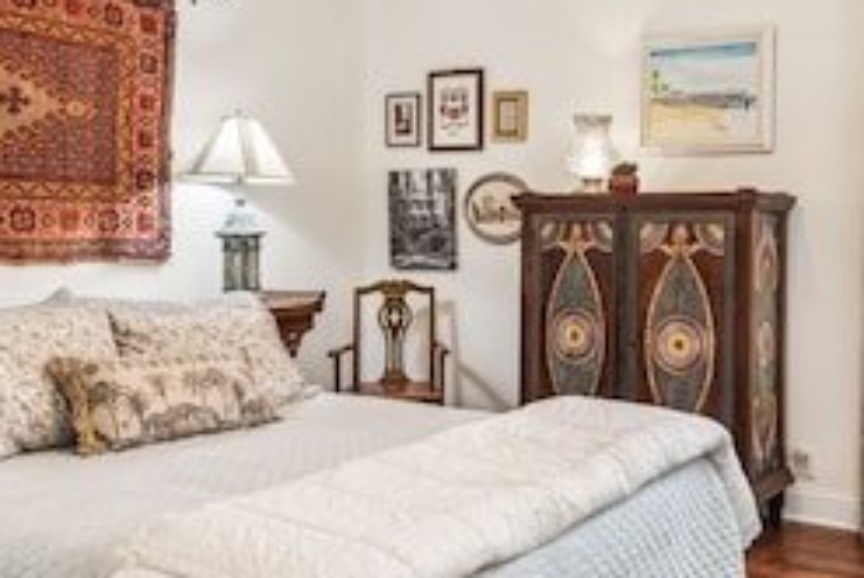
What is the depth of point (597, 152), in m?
4.215
